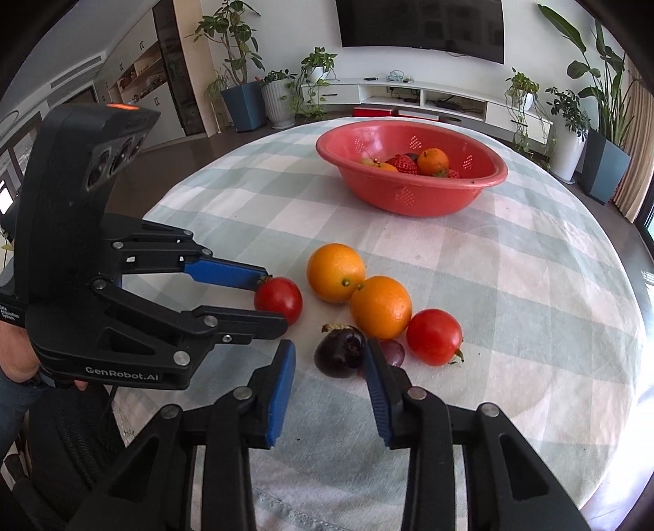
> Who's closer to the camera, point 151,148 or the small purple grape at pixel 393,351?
small purple grape at pixel 393,351
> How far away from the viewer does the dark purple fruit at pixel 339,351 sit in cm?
12.1
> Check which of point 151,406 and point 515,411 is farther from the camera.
point 151,406
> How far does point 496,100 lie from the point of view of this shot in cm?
113.3
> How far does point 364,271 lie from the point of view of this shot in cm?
15.8
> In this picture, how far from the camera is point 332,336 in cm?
12.7
